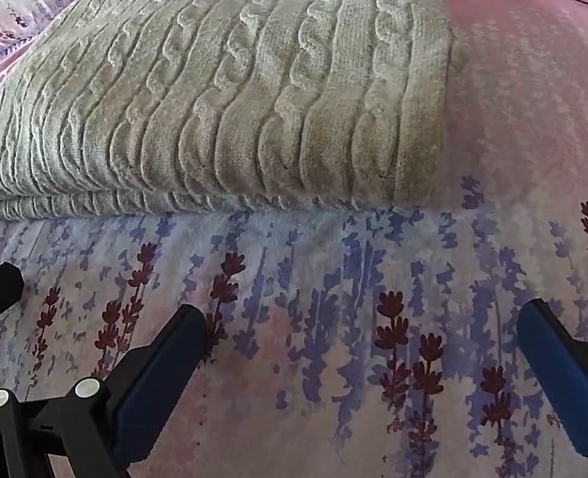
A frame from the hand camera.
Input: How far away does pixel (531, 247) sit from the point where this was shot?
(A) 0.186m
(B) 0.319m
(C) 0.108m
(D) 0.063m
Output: (C)
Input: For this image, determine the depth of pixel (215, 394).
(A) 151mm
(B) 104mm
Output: (B)
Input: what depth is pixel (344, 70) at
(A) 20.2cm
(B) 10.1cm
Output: (B)
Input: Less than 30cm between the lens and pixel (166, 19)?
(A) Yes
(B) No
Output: (A)
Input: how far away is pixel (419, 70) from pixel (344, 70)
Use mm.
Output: 22mm.
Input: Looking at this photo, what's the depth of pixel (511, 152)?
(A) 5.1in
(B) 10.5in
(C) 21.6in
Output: (A)
